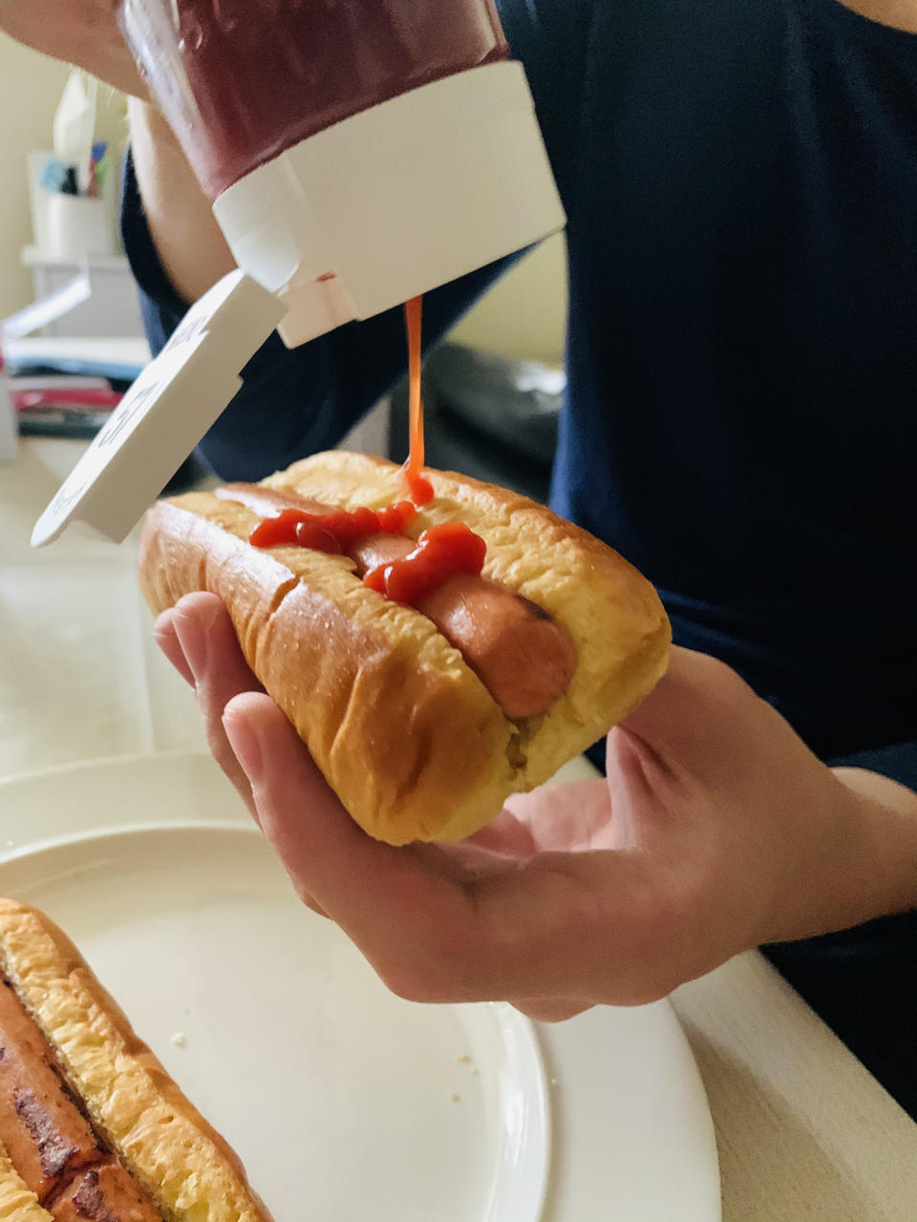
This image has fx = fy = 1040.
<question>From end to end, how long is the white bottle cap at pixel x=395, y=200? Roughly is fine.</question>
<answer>It's 58 millimeters long.</answer>
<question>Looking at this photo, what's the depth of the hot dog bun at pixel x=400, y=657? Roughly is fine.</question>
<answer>About 218 millimeters.</answer>
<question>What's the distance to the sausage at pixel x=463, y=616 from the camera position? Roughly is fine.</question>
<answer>The depth is 222 millimeters.</answer>
